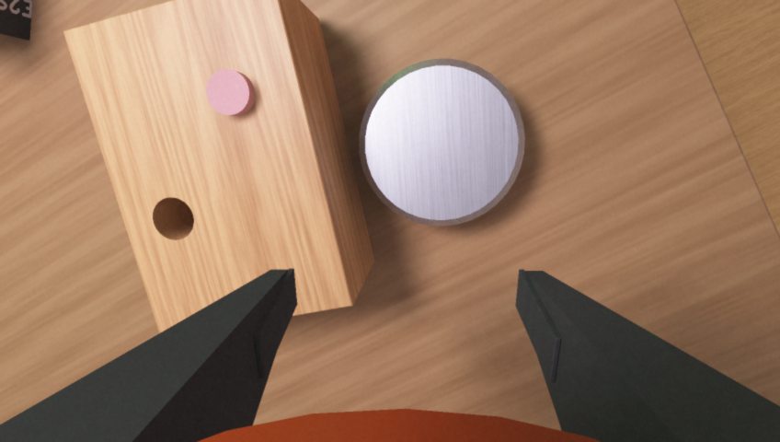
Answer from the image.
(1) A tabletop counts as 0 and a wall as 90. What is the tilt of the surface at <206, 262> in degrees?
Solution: 0
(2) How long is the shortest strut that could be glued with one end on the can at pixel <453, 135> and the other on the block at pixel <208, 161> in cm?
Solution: 1.1
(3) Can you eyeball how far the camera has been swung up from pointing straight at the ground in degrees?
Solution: 12
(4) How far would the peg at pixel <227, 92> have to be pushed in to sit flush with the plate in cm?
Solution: 0.6
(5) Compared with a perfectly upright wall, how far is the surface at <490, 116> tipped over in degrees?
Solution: 90
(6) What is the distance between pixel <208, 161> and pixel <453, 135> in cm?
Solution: 11.7
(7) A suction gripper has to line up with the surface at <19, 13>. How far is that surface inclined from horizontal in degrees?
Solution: 90
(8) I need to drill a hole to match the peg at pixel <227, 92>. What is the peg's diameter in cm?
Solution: 1.8
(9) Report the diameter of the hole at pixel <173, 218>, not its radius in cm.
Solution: 2.0
